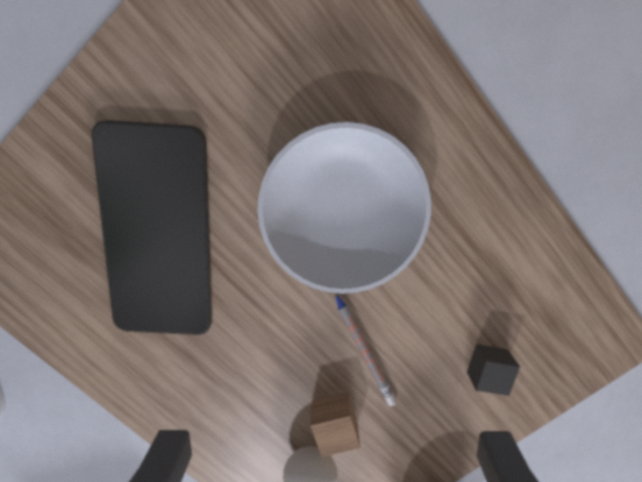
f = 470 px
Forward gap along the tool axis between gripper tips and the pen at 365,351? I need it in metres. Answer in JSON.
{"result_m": 0.216}

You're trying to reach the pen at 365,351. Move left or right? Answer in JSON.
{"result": "right"}

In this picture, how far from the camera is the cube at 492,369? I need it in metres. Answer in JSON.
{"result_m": 0.333}

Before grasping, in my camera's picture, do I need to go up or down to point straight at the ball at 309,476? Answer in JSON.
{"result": "down"}

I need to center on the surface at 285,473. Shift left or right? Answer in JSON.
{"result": "left"}

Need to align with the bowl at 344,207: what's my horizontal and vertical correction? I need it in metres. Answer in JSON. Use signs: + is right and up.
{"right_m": 0.007, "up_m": 0.009}

